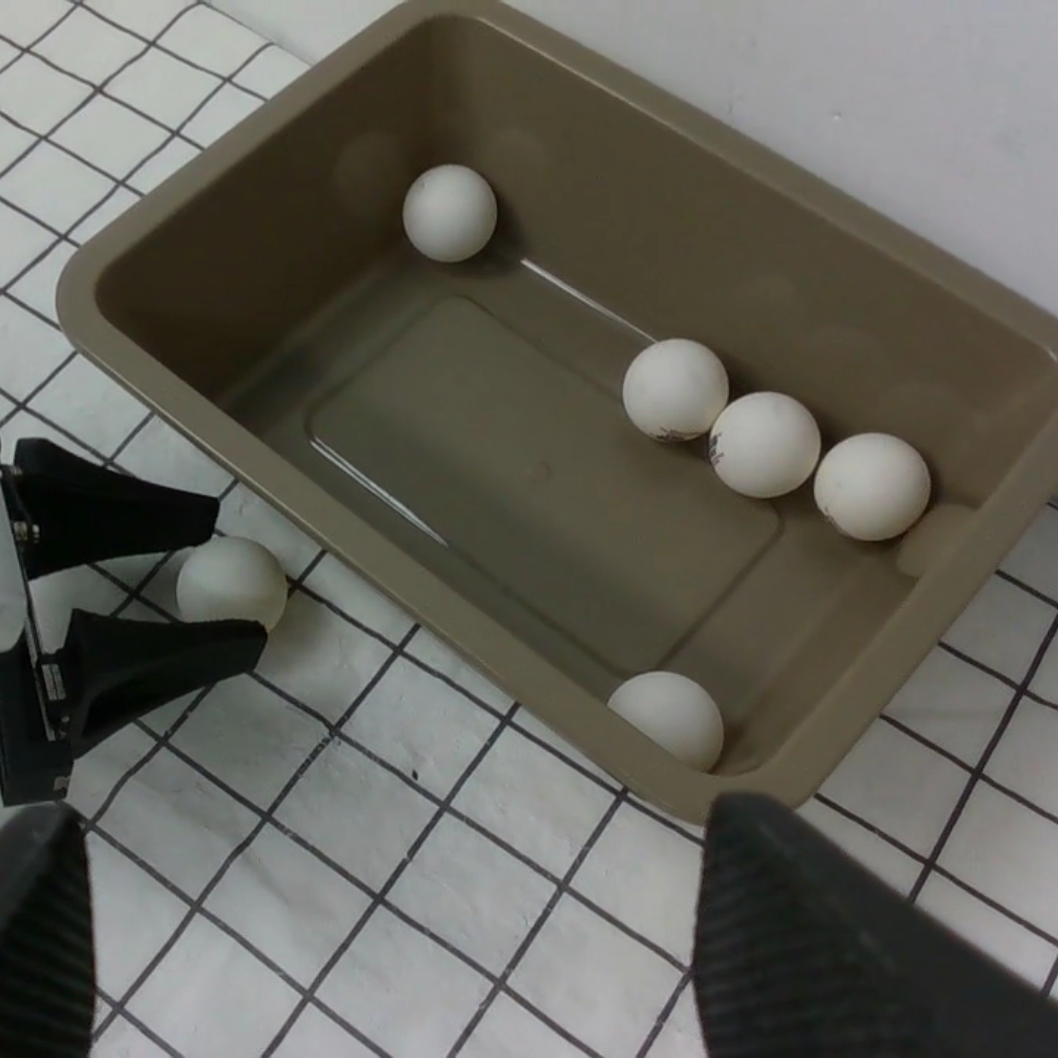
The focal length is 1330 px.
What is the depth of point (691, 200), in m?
0.510
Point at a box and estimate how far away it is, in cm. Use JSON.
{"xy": [149, 259], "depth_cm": 48.3}
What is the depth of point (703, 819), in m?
0.370
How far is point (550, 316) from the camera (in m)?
0.570
